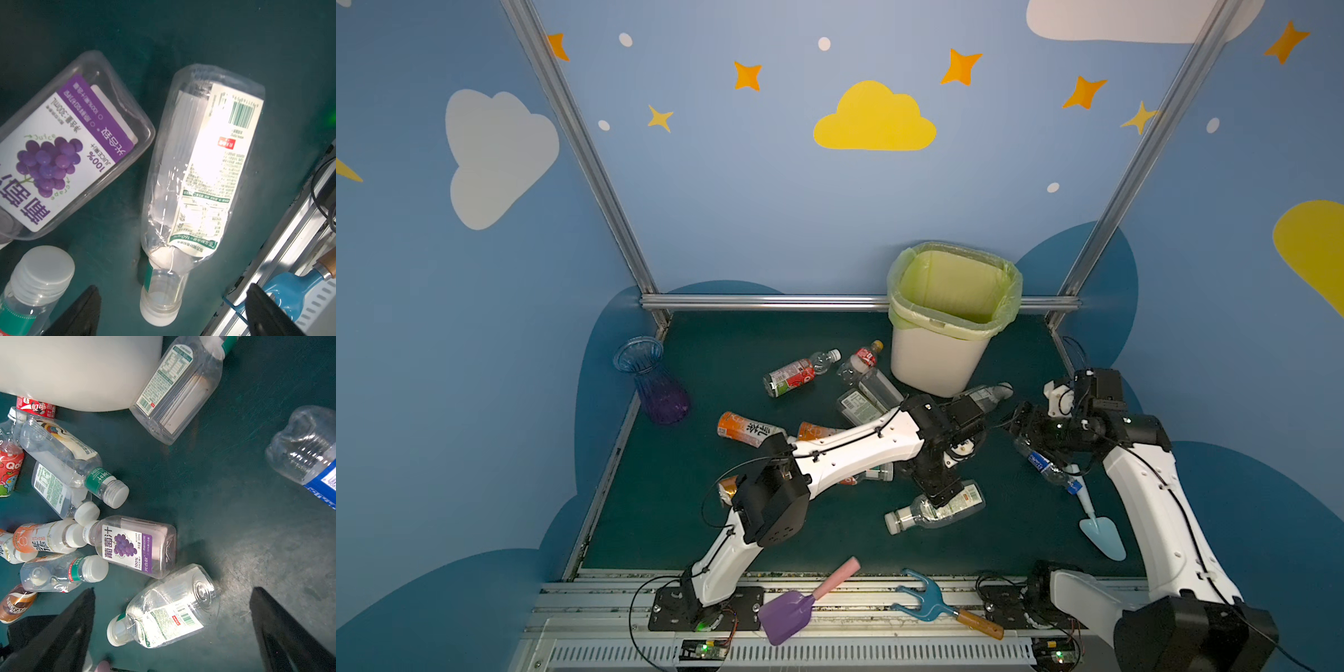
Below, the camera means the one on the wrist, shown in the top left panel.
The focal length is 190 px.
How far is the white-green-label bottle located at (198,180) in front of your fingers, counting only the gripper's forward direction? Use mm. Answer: 54 mm.
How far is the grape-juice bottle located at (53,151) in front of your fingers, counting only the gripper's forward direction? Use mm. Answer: 56 mm.
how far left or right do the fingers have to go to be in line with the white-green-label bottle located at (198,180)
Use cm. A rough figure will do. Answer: Right by 2 cm.
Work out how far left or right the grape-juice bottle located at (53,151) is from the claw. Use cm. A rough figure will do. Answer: Left by 8 cm.
